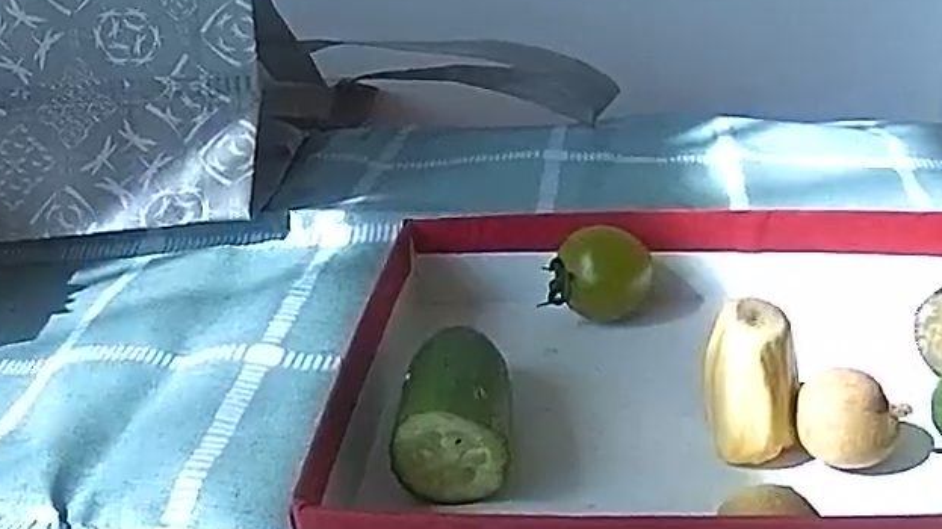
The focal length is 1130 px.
Suppose the round tan fruit at <845, 414> is to be moved into the green tomato at <602, 271>'s column of the photo. Is the needed shift toward the right?
no
If the box drawn around the round tan fruit at <845, 414> is expanded until it covers the green tomato at <602, 271> too, which vertical edge of the box stays where it was, the right or left one?
right
Would the left arm have the shorter reach to the grey patterned bag at <64, 100>, if arms stood at the photo's left and right edges?
yes
If a loop walks image rows from top to bottom, which of the round tan fruit at <845, 414> or the green tomato at <602, 271> does it hit last?
the round tan fruit
Is the grey patterned bag at <64, 100> closest to the left or right edge of the photo?
left
